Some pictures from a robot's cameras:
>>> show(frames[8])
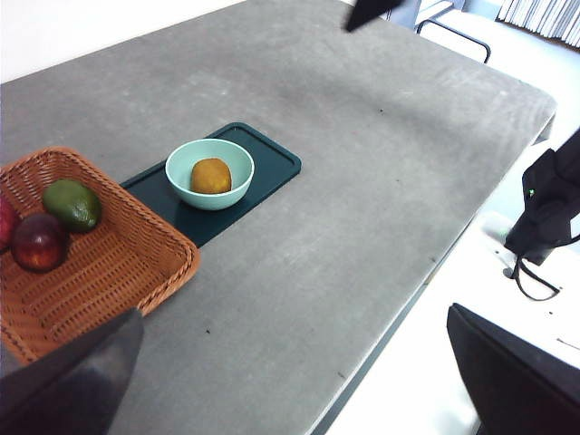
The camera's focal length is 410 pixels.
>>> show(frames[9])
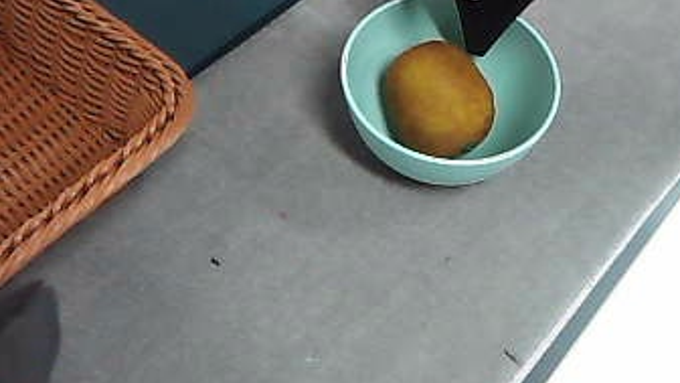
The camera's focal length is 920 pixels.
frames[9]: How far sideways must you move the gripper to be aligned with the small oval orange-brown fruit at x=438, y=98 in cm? right 1.9 centimeters
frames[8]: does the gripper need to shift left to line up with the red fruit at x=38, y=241 yes
